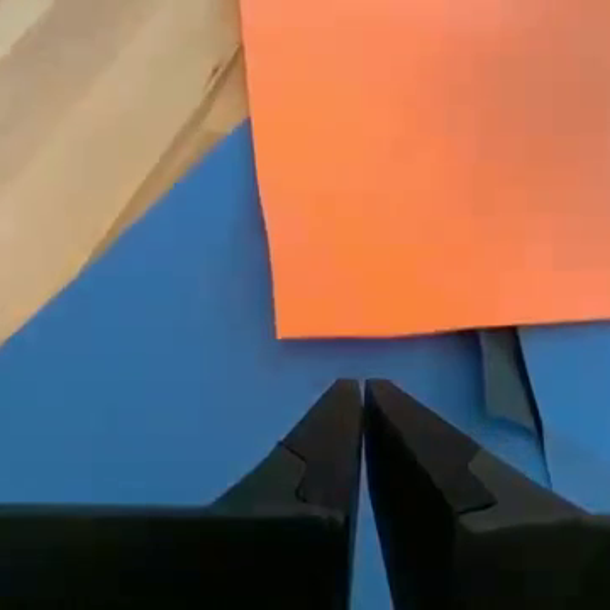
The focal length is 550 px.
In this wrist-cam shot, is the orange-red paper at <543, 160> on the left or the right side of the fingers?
right

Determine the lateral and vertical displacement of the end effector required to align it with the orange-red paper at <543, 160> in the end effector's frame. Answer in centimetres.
right: 8.8, up: 3.6

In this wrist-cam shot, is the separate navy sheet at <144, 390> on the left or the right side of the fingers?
left

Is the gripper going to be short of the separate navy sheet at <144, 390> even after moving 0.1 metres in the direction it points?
no

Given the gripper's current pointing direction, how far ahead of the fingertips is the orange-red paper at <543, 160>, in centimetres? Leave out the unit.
14.7

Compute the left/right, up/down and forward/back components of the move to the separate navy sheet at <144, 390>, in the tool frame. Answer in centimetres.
left: 6.6, down: 3.2, forward: 6.5

